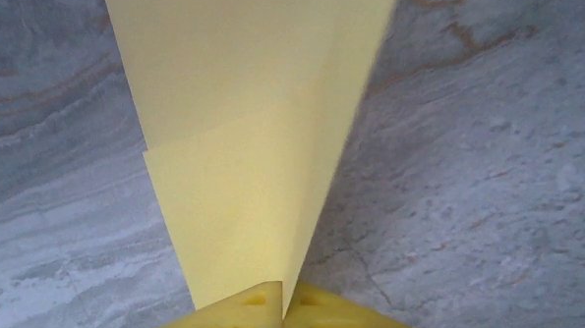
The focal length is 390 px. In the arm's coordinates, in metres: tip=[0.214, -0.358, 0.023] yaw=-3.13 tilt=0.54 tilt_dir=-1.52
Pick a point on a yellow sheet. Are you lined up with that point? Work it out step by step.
Yellow sheet: at (249, 25)
Spot straight below the gripper: (281, 297)
Gap right in the picture ≈ -0.008 m
Gap up in the picture ≈ 0.070 m
Picture right, in the arm's axes = (cos(yaw), sin(yaw)) = (cos(-3.13), sin(-3.13)) = (-1.000, -0.012)
Picture up, in the arm's axes = (-sin(yaw), cos(yaw)) = (0.012, -1.000)
Move = gap right * picture right + gap up * picture up = -0.008 * (-1.000, -0.012) + 0.070 * (0.012, -1.000) = (0.009, -0.070) m
Target = tip + move = (0.214, -0.358) + (0.009, -0.070) = (0.223, -0.428) m
Length of the move = sqrt(0.009^2 + (-0.070)^2) = 0.071 m
Lined up (within 0.02 m)? 0.071 >= 0.02, so no
